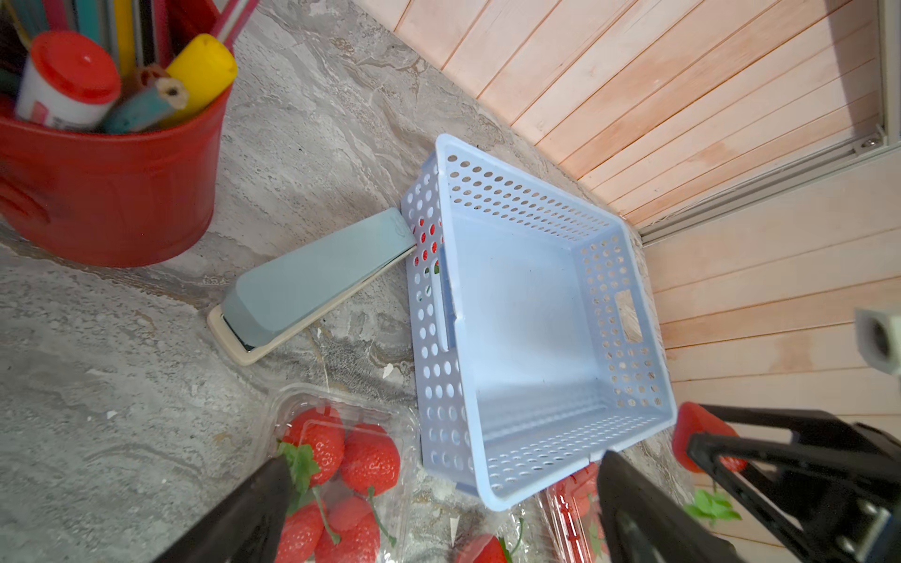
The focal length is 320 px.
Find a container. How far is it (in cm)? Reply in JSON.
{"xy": [542, 380], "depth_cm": 36.9}
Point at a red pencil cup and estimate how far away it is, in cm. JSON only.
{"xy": [108, 198], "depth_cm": 12.3}
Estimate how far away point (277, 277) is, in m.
0.166
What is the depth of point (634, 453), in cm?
44.9
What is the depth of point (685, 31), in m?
0.407
